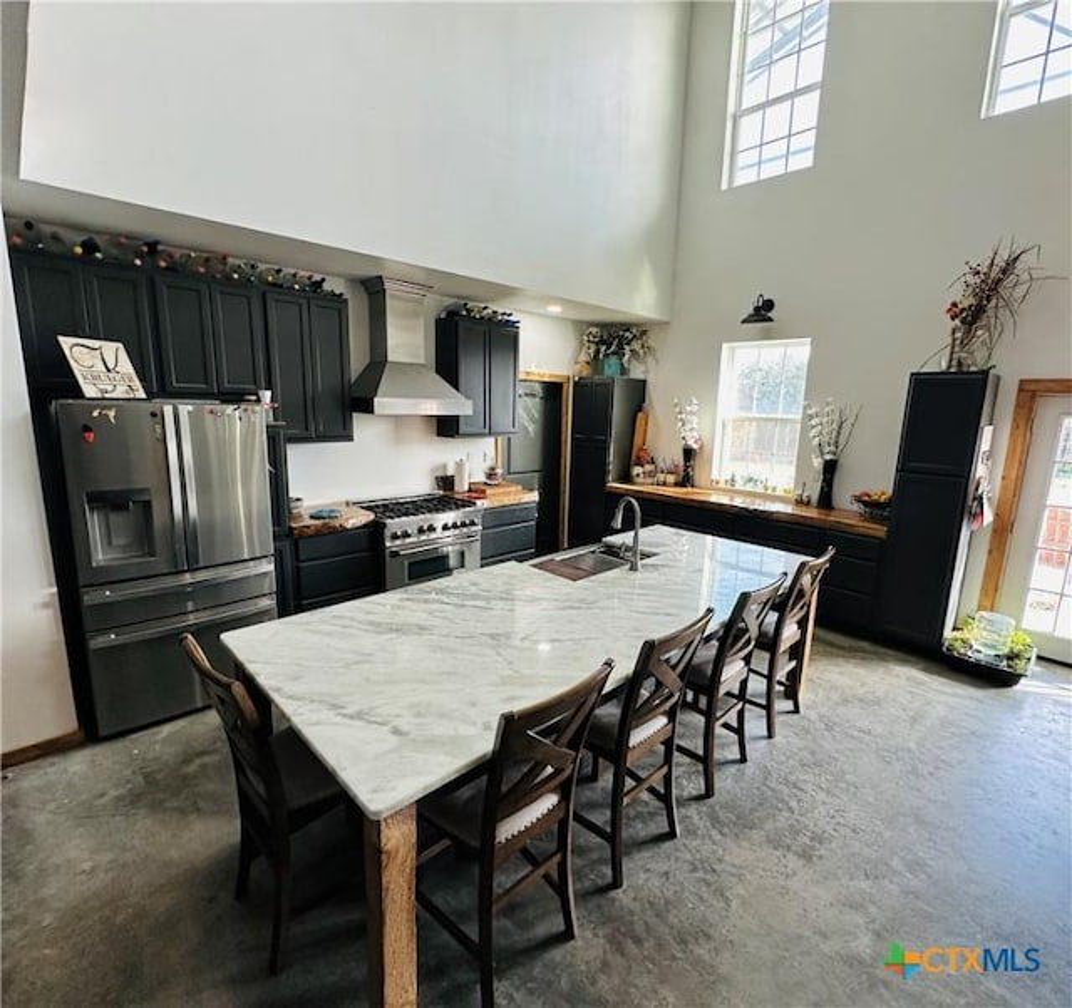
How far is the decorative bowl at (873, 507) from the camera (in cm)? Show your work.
Opposite edges: (851, 501), (890, 501)
True size ≈ 31.1 cm
Size in the image = 890 - 851 = 39 px
Focal length ≈ 540 px
Depth = focal length * true size / size in the image = 540 * 31.1 / 39 = 430.6 cm
